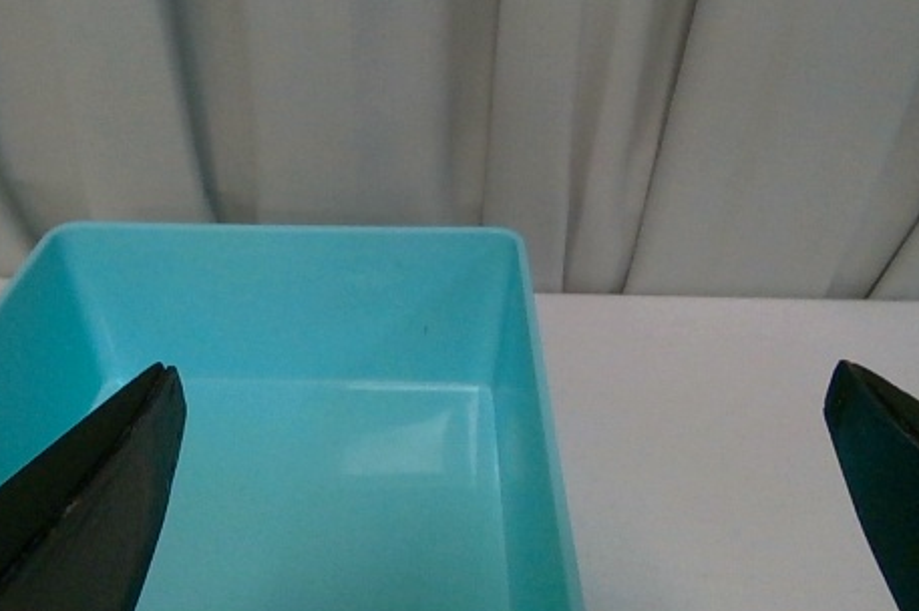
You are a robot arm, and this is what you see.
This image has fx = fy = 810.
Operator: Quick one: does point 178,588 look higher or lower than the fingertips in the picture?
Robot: Lower
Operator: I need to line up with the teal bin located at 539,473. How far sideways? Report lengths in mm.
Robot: 35 mm to the right
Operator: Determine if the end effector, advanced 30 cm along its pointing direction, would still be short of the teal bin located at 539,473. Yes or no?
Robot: No
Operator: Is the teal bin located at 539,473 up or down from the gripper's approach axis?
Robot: Down
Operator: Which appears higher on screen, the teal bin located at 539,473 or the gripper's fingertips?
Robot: The gripper's fingertips
